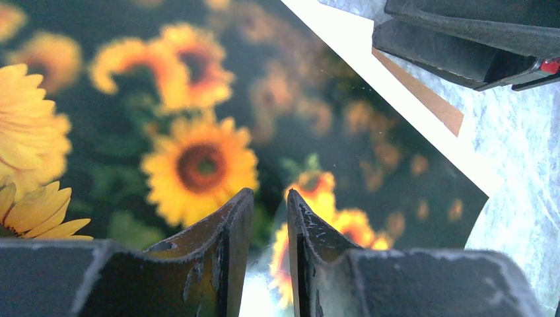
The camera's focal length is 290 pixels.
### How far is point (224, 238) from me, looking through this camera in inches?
3.4

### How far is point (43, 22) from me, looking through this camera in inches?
4.7

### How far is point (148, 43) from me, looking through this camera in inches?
5.3

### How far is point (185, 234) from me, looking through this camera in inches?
3.4

